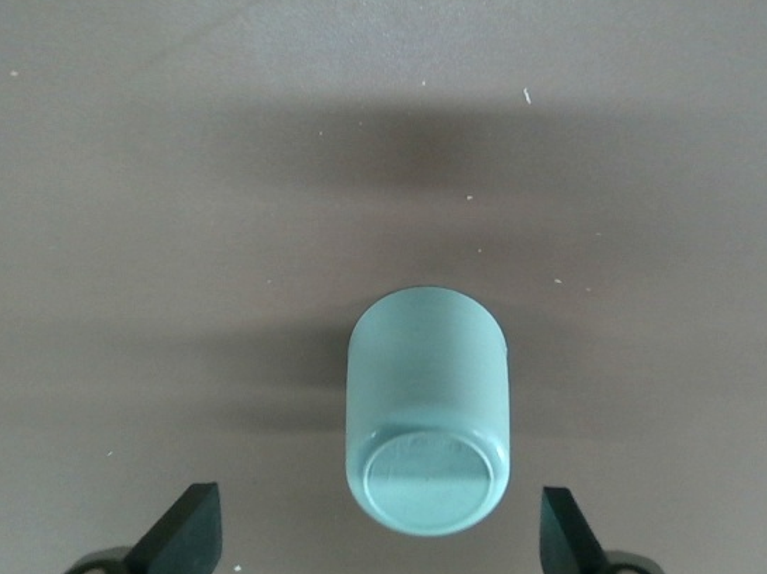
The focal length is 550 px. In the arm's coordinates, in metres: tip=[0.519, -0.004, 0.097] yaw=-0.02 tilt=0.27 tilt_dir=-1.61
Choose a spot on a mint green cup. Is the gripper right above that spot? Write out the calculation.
Mint green cup: at (428, 404)
Spot straight below the gripper: (389, 467)
Offset right in the image ≈ 0.014 m
Offset up in the image ≈ 0.019 m
Image right, in the arm's axes = (cos(yaw), sin(yaw)) = (cos(-0.02), sin(-0.02)) = (1.000, -0.020)
Image up, in the arm's axes = (-sin(yaw), cos(yaw)) = (0.020, 1.000)
Move = offset right · image right + offset up · image up = 0.014 · (1.000, -0.020) + 0.019 · (0.020, 1.000) = (0.014, 0.019) m
New position = tip + move = (0.519, -0.004) + (0.014, 0.019) = (0.533, 0.015) m
Length of the move = √(0.014² + 0.019²) = 0.024 m
Lined up (within 0.02 m)? 0.024 ≥ 0.02, so no
